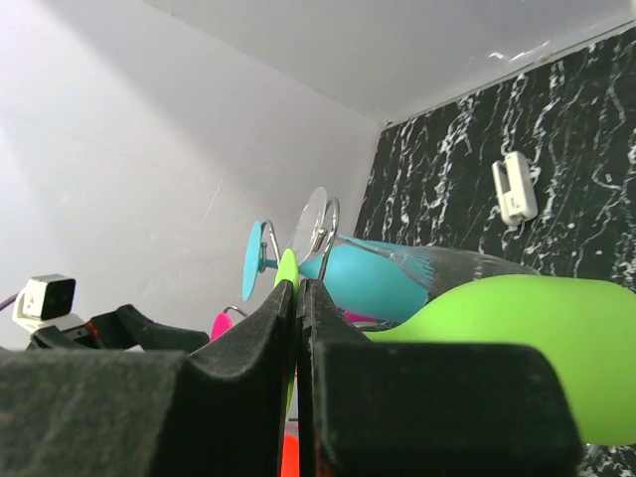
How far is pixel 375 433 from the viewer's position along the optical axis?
30mm

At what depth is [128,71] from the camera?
28.89 inches

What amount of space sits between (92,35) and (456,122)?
684mm

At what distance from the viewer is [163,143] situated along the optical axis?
762 mm

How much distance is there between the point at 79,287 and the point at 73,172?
20.9 centimetres

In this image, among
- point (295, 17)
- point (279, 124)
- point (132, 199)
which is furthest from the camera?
point (279, 124)

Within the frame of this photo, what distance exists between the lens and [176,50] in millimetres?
769

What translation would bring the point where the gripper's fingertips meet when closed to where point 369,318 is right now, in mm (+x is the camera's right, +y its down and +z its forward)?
(59, 60, 245)

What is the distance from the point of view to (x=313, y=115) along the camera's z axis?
2.937ft

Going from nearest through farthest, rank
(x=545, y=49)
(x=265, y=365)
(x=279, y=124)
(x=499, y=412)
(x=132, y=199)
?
(x=499, y=412)
(x=265, y=365)
(x=545, y=49)
(x=132, y=199)
(x=279, y=124)

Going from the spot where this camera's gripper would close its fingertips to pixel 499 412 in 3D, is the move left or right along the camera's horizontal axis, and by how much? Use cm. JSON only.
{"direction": "right", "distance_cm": 2.3}

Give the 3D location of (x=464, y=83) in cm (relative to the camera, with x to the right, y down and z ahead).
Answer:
(26.6, -28.8, 70.8)

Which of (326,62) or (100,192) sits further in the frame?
(326,62)

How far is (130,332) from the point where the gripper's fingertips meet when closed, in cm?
38.6

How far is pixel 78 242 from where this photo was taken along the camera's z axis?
0.703m

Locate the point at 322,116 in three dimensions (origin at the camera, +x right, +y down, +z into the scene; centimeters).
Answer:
(0.9, -29.0, 90.5)

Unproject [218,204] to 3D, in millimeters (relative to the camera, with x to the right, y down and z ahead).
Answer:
(-208, -78, 808)

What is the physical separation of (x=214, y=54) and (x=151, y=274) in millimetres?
465

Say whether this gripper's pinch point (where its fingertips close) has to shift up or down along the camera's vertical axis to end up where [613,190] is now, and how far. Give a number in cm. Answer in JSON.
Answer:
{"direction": "up", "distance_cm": 7.5}

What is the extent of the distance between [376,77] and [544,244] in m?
0.478

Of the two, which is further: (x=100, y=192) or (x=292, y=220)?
(x=292, y=220)

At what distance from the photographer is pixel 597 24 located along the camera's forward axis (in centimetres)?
50.7

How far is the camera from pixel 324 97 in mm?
905

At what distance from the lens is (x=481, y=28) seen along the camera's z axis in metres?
0.589

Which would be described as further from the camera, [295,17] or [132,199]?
[132,199]

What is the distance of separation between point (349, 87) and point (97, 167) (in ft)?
1.742

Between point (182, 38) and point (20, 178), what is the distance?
15.66 inches
